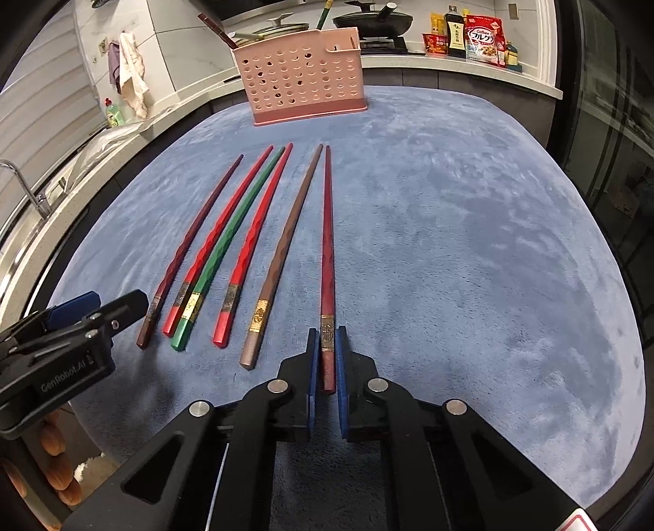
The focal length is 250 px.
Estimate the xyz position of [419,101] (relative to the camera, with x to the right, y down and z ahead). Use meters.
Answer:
(0.161, -0.307, 0.350)

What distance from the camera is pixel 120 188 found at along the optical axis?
1.403ft

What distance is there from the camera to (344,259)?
15.7cm

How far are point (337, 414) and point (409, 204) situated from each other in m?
0.151

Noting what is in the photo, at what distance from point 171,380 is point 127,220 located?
0.249 meters

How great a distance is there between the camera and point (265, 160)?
0.844ft

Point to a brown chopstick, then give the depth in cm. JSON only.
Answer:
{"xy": [282, 253], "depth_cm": 16.4}

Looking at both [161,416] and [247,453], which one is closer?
[247,453]

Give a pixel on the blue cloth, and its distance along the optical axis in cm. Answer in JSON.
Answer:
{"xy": [469, 244], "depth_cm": 14.9}

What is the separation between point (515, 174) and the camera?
0.633 ft

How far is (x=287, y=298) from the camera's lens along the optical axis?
0.146 meters

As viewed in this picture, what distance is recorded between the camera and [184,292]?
0.502 feet

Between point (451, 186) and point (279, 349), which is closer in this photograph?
point (279, 349)

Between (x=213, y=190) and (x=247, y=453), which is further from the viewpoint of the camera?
(x=213, y=190)

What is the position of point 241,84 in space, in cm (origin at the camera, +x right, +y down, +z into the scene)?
(-30.0, -65.2, 65.0)

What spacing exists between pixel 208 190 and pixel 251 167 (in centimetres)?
5.4

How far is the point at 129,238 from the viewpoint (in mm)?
219

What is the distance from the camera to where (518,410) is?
0.085 m

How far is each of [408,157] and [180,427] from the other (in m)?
0.262
